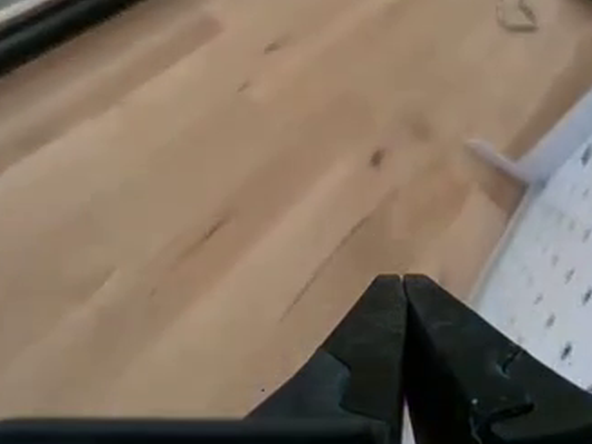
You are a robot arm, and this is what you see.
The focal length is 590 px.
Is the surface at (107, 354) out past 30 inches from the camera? Nope.
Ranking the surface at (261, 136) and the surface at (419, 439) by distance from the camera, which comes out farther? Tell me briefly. The more distant is the surface at (261, 136).
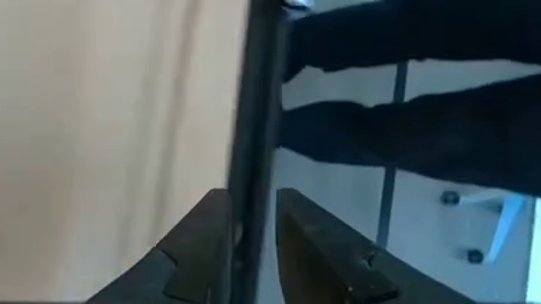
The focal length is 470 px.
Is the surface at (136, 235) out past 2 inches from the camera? Yep.
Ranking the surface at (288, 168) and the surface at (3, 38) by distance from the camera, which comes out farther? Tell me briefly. The more distant is the surface at (288, 168).
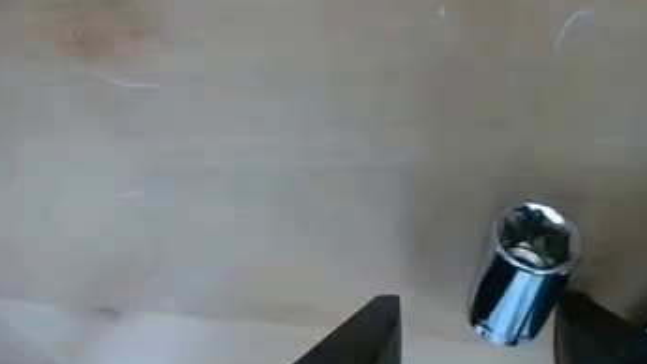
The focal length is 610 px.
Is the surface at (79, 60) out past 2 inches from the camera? Yep.
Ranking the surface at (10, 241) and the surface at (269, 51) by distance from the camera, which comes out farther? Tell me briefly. The more distant is the surface at (10, 241).
